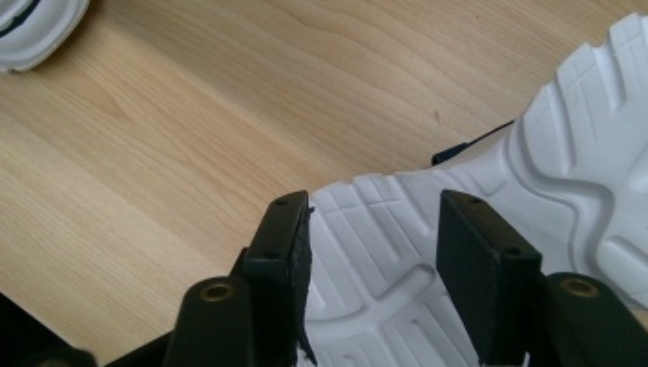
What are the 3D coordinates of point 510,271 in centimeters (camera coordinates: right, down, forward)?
(3.4, 1.6, 6.9)

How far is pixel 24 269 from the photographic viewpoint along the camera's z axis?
9.17 inches

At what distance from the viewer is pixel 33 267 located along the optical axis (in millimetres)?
233

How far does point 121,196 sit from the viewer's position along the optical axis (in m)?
0.235

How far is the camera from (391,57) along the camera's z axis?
0.234 metres

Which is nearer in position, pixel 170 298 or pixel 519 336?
pixel 519 336

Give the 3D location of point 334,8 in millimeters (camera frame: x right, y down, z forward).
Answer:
(7, -106, 242)

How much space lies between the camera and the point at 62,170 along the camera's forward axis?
0.792 ft

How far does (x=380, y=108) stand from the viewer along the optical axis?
0.229m

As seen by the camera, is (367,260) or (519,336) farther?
(367,260)

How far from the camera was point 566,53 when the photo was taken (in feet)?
0.735

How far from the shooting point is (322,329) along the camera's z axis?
0.529 ft

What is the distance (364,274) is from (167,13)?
0.207m

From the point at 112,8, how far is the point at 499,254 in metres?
0.277

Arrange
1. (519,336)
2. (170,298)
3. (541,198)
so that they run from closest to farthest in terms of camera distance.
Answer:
(519,336) → (541,198) → (170,298)

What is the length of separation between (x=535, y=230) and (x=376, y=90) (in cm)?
13.1
